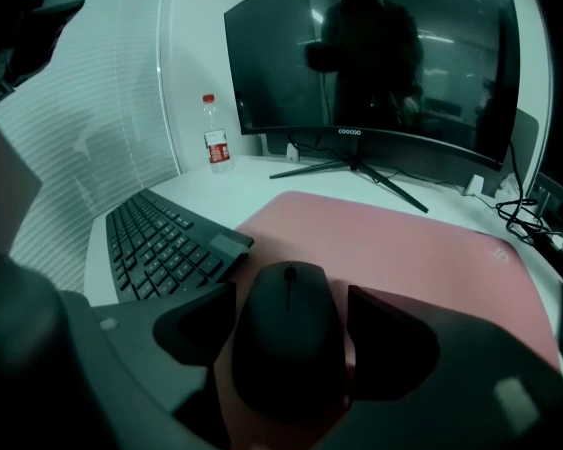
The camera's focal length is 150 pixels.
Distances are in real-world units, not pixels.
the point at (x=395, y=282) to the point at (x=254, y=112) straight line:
44.8 centimetres.
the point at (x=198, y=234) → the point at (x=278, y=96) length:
32.9 centimetres.
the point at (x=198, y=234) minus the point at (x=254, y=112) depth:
-17.3 centimetres.
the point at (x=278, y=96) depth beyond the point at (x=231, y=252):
13.3 centimetres.
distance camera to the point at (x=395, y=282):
11.1 centimetres.
